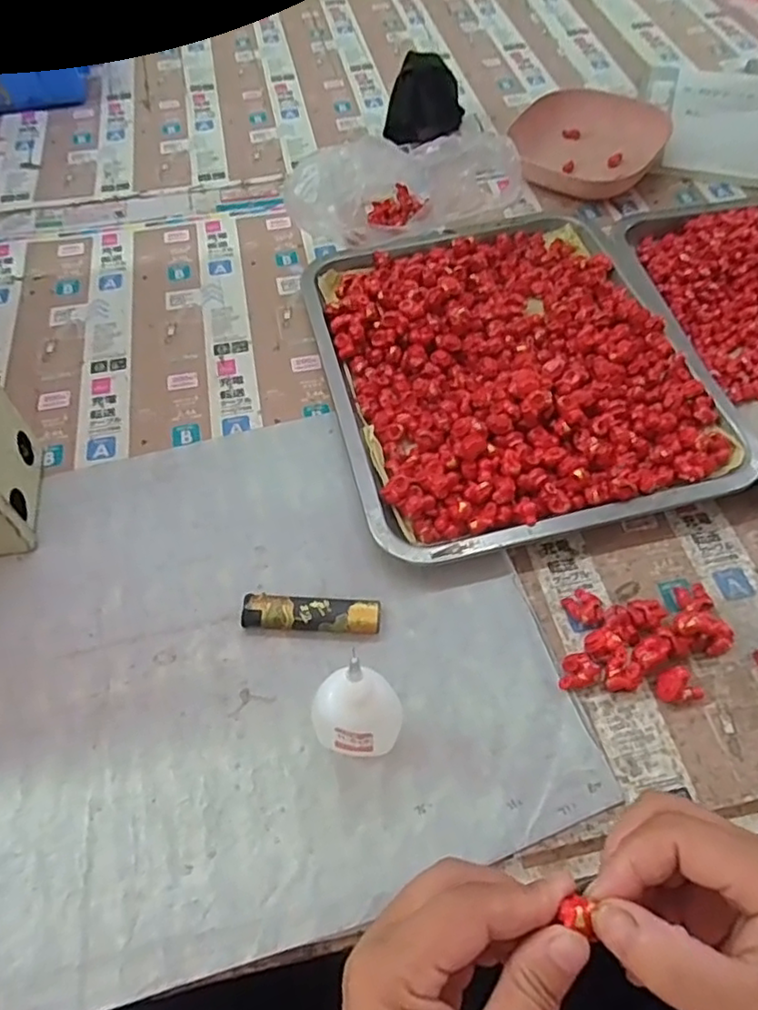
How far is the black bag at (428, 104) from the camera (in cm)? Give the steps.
Edge pixels: (415, 51), (415, 145)
Physical size ≈ 9.8 cm
Size in pixels = 145 - 51 = 94 px
Focal length ≈ 630 px
Depth = focal length * physical size / size in pixels = 630 * 9.8 / 94 = 65.7 cm
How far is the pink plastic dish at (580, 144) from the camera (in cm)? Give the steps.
Edge pixels: (507, 134), (671, 134)
Physical size ≈ 16.1 cm
Size in pixels = 671 - 507 = 164 px
Depth = focal length * physical size / size in pixels = 630 * 16.1 / 164 = 61.8 cm
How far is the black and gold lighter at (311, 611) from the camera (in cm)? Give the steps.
Edge pixels: (242, 610), (380, 619)
Physical size ≈ 8.2 cm
Size in pixels = sqrt((380 - 242)^2 + (619 - 610)^2) = 138 px
Depth = focal length * physical size / size in pixels = 630 * 8.2 / 138 = 37.4 cm
